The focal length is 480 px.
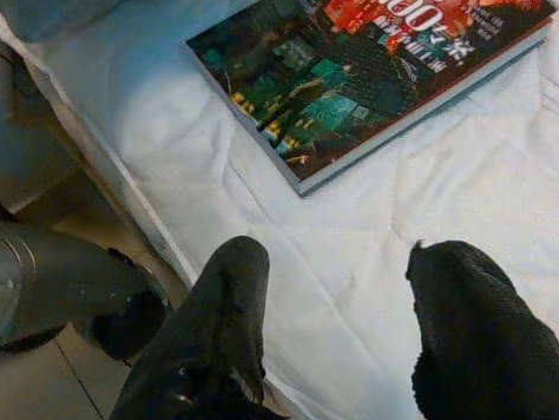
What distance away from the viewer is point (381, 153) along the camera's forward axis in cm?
29.4

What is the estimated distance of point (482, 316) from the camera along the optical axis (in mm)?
72

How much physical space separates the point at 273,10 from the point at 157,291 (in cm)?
35.8

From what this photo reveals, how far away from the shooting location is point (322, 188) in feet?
0.959

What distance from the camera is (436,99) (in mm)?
293

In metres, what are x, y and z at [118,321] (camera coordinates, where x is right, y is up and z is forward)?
(-0.178, -0.124, 0.532)

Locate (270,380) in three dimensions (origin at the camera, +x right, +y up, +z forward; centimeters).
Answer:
(-0.6, -11.1, 30.8)

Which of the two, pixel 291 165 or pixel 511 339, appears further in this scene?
pixel 291 165

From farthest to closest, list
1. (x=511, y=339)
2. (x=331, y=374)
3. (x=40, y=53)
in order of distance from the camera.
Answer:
(x=40, y=53), (x=331, y=374), (x=511, y=339)

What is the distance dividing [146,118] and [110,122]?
3.9 cm

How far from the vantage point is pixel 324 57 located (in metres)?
0.318

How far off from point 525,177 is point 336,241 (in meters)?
0.118

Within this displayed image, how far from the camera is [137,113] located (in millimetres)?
363

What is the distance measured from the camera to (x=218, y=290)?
8.0 centimetres

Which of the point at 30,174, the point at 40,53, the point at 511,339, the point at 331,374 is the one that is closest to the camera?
the point at 511,339

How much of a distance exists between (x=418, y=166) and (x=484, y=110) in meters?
0.060

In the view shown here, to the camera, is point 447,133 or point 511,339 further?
point 447,133

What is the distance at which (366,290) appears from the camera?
10.56 inches

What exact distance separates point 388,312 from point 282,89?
15.6 centimetres

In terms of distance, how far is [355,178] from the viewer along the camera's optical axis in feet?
0.954

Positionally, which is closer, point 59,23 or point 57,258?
point 59,23

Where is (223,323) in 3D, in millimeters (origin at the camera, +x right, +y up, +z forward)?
(-8, -17, 72)
